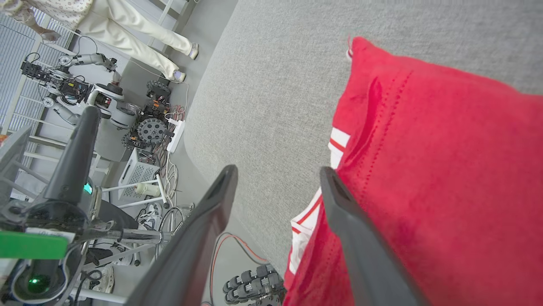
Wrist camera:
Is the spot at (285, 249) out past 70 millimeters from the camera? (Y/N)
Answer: Y
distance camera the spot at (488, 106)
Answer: roughly 96 millimeters
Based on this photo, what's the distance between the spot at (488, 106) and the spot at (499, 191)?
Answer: roughly 41 millimeters
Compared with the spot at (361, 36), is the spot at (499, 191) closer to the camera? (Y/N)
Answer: Y
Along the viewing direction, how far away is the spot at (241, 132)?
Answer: roughly 256 millimeters
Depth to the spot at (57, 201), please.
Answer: roughly 172 millimeters
